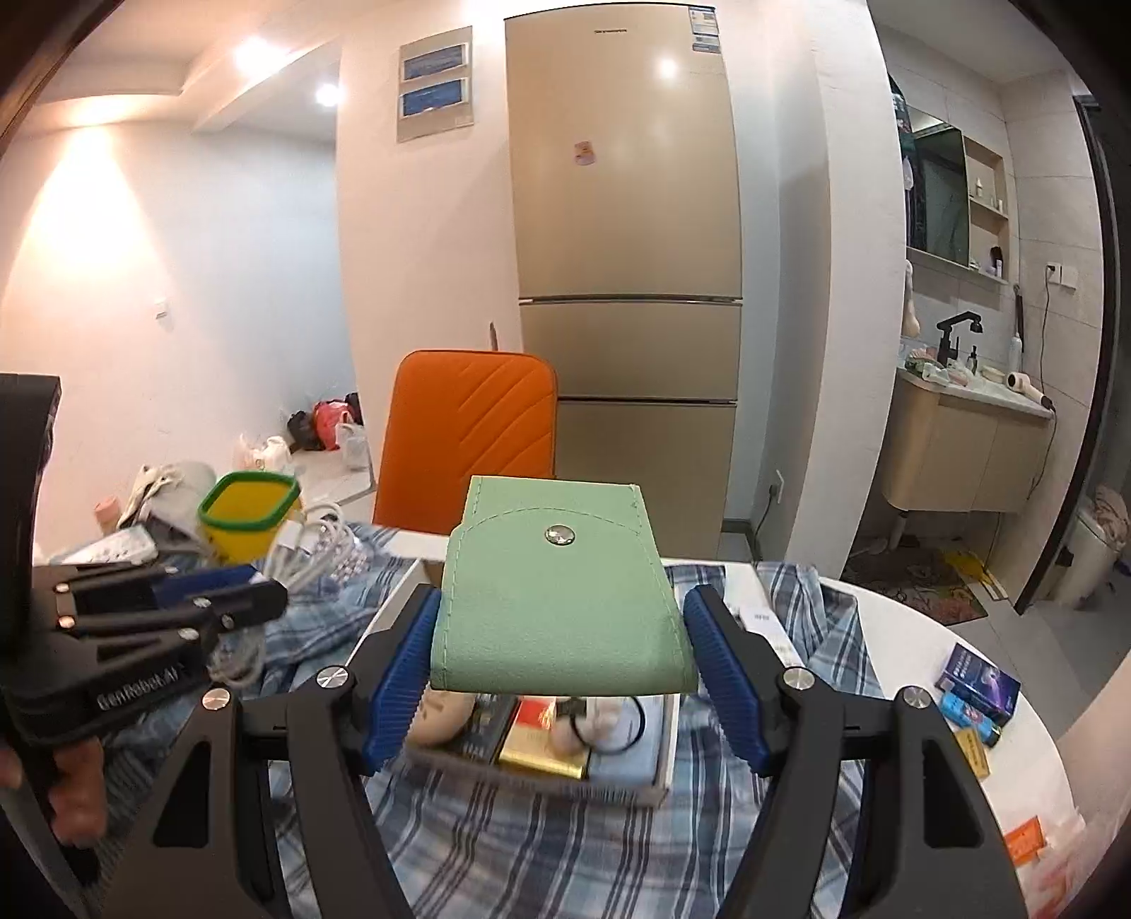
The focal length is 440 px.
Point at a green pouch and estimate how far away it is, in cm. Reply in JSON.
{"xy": [555, 601], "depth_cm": 11.8}
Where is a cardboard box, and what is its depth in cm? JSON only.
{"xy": [425, 572], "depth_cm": 39.4}
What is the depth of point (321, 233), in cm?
253.4
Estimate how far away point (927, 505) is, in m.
1.028
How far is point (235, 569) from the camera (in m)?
0.162
